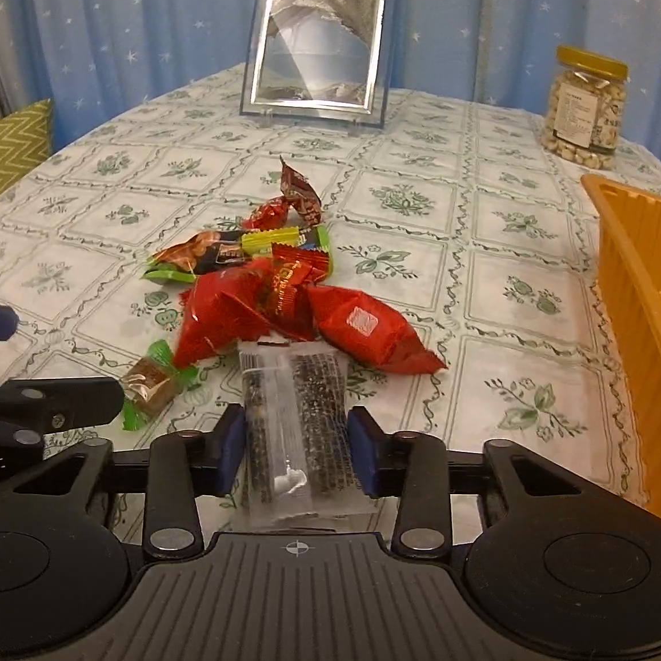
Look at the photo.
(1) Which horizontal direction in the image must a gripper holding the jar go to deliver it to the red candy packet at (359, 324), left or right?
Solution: Left.
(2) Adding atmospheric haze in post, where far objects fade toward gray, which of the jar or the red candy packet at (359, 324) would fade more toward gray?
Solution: The jar.
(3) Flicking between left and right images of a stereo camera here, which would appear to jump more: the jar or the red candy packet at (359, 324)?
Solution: The red candy packet.
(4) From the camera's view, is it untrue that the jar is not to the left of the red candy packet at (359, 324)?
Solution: No.
